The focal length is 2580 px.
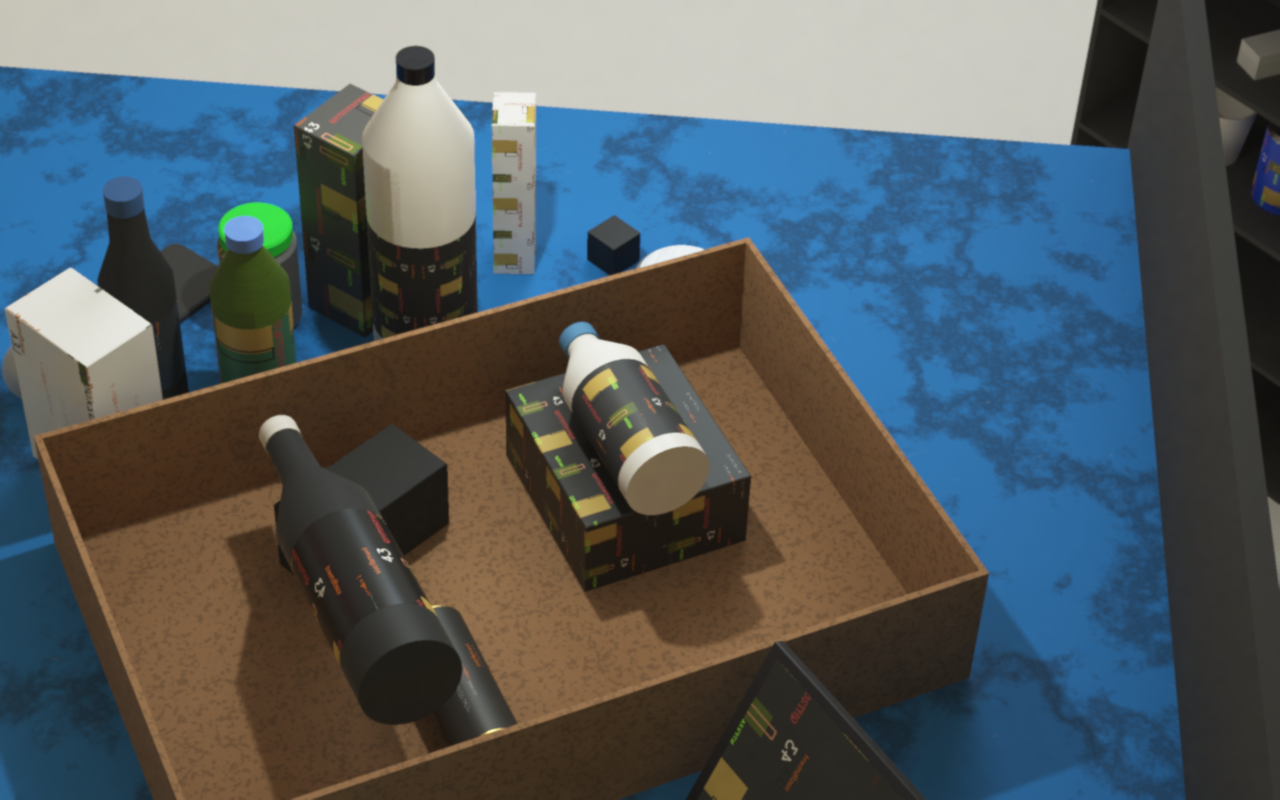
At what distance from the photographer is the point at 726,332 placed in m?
2.194

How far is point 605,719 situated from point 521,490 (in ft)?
1.081

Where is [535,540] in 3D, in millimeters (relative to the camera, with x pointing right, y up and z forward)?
(-83, -111, 2045)

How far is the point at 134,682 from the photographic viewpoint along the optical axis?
5.851 feet

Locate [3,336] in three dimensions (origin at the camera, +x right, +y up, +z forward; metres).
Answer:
(-0.541, 0.054, 2.197)

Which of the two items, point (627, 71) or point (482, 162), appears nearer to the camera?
point (482, 162)

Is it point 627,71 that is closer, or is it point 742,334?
point 742,334

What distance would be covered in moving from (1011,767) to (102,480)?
2.387 ft

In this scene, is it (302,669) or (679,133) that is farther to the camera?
(679,133)

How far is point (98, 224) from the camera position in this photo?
2303mm

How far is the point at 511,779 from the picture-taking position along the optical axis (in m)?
1.799

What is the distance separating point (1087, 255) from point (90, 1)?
2.098 meters

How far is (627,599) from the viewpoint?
200.5 centimetres

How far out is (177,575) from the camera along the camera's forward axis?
2.008 metres

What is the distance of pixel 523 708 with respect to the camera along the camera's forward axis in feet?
6.317

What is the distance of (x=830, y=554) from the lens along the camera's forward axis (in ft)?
6.707

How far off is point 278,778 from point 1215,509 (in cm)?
70.4
